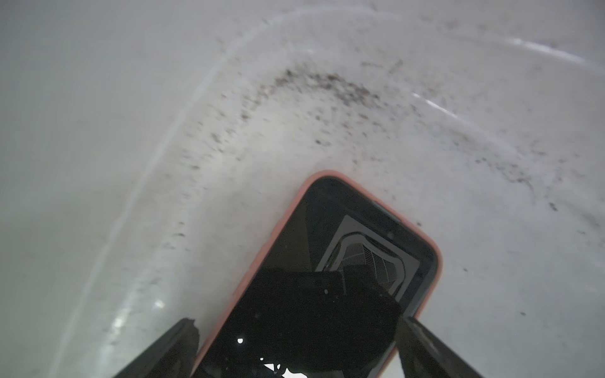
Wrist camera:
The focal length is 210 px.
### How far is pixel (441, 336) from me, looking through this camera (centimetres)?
10.3 centimetres

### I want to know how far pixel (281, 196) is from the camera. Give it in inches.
3.9 inches

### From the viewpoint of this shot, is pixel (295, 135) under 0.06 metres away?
no

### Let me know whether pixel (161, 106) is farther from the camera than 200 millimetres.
no

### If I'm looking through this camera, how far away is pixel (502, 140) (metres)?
0.107 metres

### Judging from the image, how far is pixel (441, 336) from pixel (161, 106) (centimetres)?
16.8 centimetres

